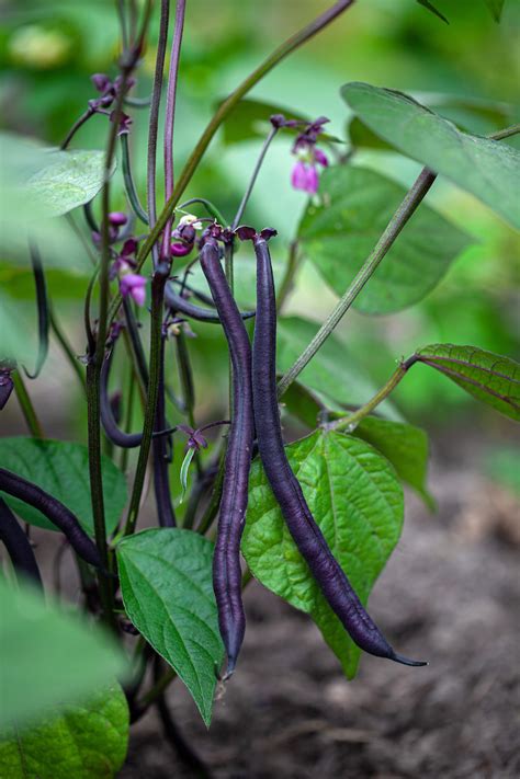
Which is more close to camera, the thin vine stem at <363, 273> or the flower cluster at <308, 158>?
thin vine stem
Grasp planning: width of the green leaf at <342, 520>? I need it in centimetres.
4.9
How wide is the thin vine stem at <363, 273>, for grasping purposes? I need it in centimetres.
0.4
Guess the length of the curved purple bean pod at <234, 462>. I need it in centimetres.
12.5
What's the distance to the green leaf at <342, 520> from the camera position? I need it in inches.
15.7
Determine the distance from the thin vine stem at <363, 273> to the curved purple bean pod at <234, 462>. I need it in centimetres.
7.2
